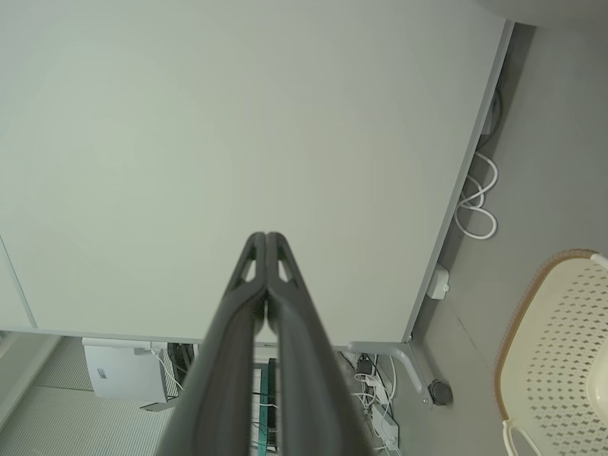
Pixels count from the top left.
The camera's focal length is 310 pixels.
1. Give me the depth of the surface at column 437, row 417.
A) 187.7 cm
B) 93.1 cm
B
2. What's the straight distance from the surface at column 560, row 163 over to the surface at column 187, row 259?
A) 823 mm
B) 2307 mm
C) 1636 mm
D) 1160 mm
A
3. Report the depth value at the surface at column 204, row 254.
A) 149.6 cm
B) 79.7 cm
B
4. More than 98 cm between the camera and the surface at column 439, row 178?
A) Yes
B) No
B
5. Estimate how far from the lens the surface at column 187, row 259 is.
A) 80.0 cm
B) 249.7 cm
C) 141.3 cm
A
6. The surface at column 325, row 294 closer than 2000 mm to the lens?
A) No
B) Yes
B
